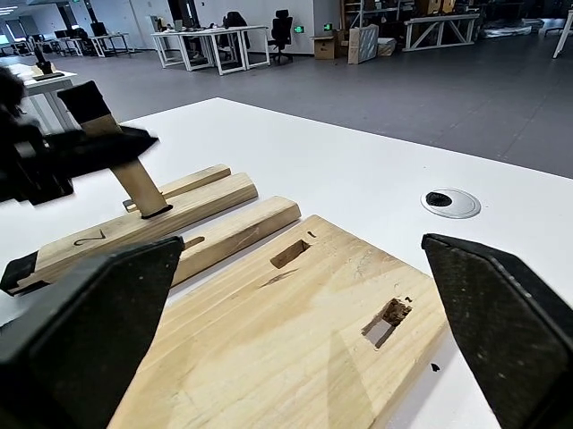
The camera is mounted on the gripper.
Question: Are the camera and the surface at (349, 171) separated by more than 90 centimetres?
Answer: No

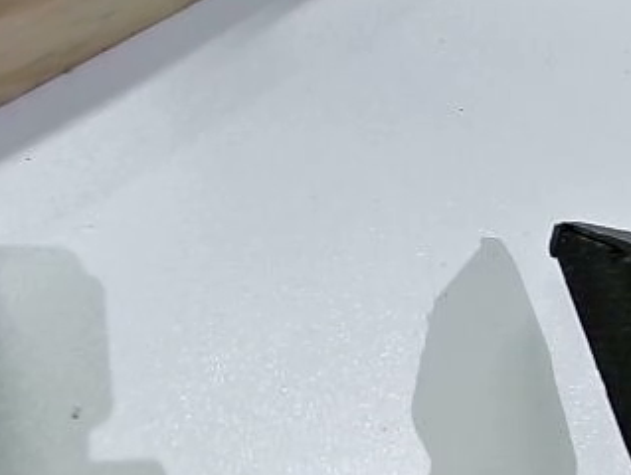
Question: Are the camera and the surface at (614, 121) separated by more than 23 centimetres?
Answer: No

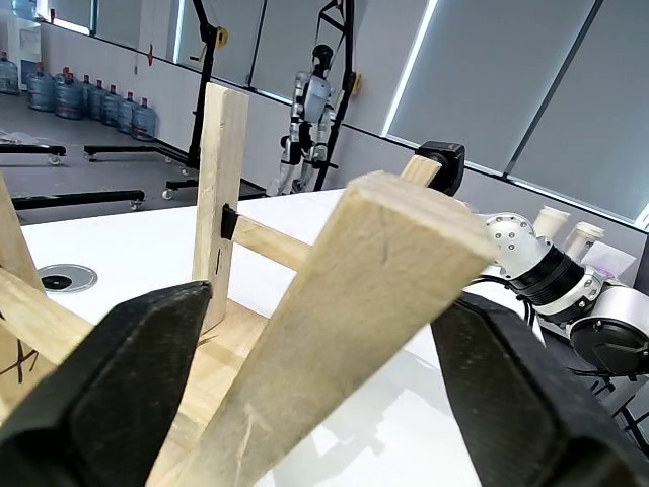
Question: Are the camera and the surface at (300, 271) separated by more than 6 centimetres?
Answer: Yes

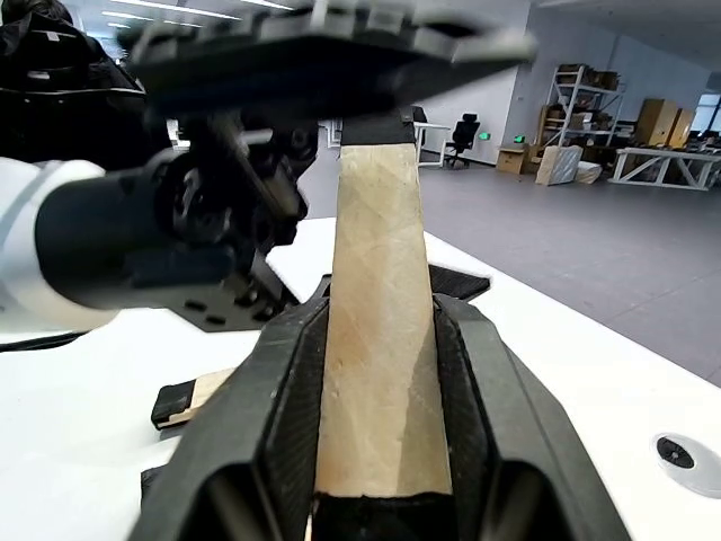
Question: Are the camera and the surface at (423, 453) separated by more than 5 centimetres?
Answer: Yes

